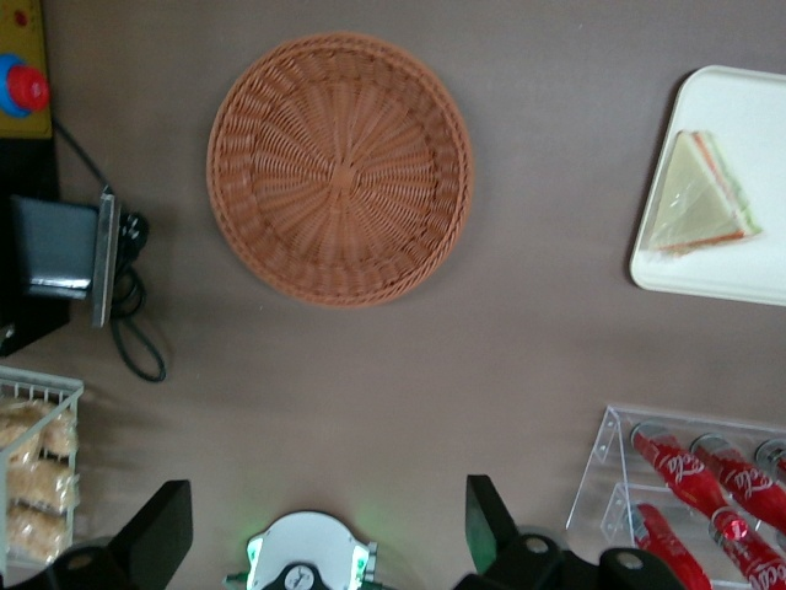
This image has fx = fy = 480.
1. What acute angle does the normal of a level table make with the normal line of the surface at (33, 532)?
7°
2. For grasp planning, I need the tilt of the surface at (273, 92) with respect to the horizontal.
48°
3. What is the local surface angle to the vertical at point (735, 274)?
90°
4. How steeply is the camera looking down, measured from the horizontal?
73°
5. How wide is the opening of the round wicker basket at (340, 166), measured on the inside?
28 centimetres
